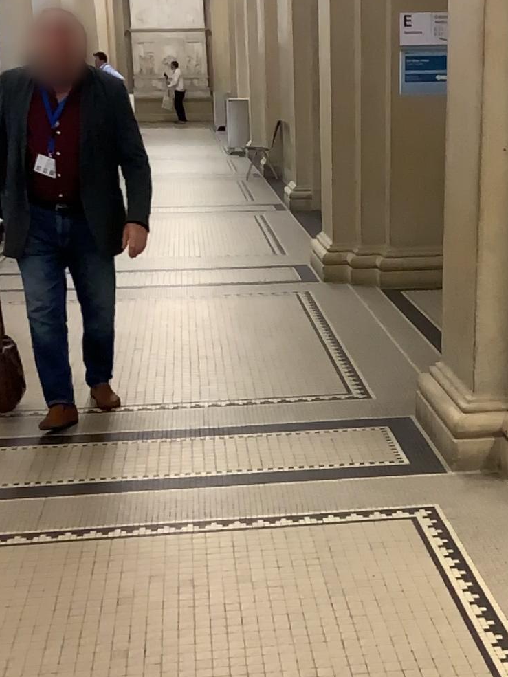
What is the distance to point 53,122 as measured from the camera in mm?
4652

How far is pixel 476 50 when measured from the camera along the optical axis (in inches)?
158

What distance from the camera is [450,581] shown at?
3.20 meters

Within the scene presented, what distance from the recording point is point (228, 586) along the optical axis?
3.23 metres

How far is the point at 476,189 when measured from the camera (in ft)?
13.7

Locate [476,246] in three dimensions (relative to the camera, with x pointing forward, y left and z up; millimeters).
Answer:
(4194, -851, 353)

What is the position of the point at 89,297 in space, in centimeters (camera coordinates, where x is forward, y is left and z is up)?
(482, 70, 17)

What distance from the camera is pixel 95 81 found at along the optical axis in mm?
4683

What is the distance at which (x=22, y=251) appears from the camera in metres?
4.85

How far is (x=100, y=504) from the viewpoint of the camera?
391 centimetres

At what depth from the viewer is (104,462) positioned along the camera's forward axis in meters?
4.31
